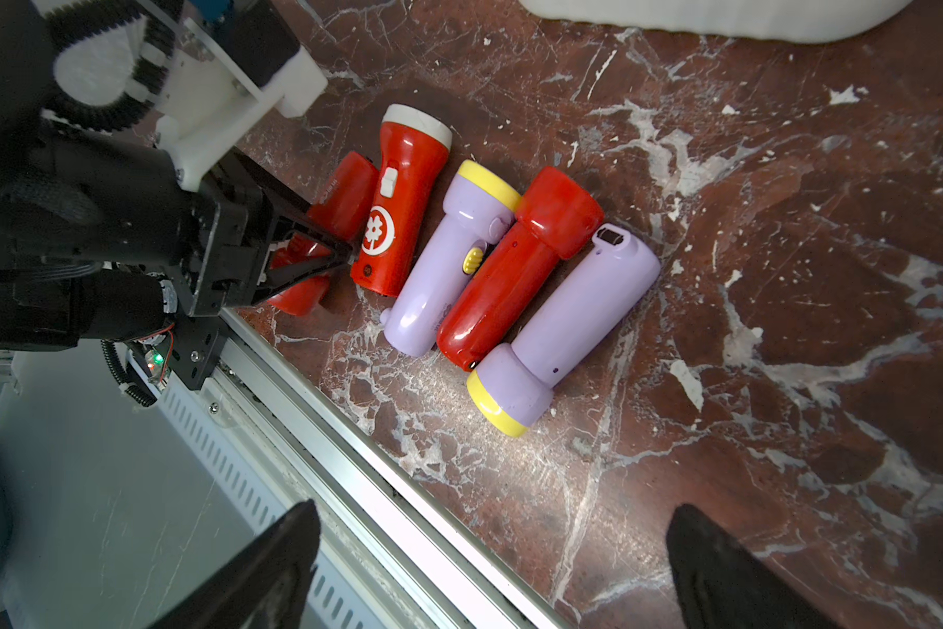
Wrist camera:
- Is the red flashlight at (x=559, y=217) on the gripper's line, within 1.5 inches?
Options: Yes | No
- No
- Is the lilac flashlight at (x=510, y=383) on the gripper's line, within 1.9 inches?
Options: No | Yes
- Yes
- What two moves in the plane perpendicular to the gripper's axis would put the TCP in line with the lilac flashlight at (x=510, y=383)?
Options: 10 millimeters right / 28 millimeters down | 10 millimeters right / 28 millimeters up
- 10 millimeters right / 28 millimeters down
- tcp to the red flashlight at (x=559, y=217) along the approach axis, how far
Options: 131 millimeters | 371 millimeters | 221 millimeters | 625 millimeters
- 131 millimeters
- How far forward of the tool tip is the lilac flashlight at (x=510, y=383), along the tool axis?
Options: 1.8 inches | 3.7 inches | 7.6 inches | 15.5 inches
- 3.7 inches
